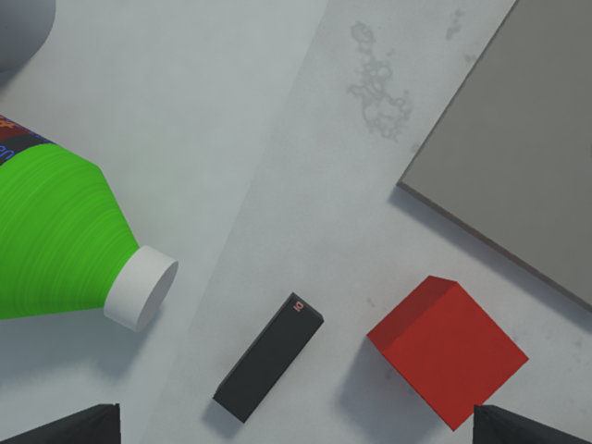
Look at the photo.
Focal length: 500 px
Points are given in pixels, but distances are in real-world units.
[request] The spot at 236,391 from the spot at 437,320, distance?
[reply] 8.4 centimeters
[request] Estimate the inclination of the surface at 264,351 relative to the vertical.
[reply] 90°
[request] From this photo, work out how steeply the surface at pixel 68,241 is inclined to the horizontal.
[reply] 38°
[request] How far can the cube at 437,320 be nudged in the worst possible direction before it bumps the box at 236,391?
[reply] 2.1 centimeters
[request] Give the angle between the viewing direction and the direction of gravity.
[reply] 2°
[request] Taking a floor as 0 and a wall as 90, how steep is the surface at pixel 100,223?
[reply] 59°
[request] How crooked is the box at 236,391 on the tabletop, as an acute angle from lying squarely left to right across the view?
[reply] 52°
